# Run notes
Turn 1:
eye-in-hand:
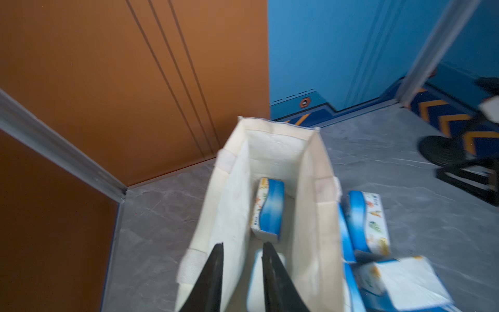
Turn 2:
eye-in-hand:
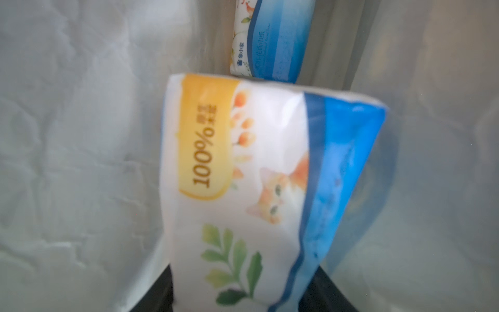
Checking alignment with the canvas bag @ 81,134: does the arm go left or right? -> left
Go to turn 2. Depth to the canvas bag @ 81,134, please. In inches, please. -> 2.6
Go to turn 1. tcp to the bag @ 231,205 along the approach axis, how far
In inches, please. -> 8.1
